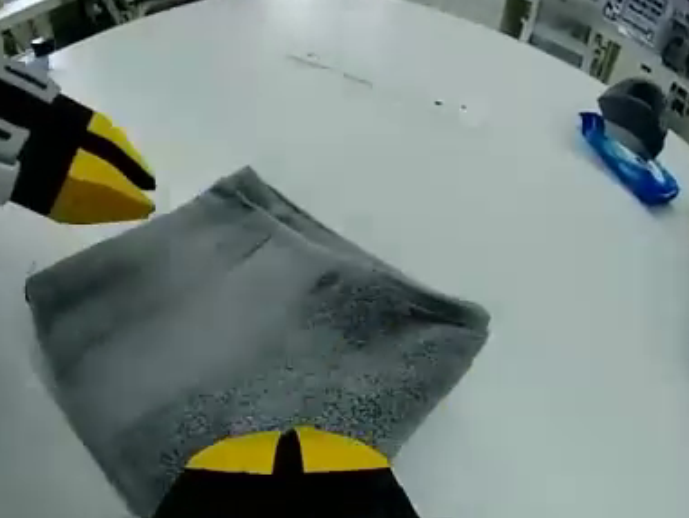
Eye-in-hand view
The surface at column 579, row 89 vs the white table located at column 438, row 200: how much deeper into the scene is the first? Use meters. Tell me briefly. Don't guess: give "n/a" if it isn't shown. Roughly 0.307 meters.
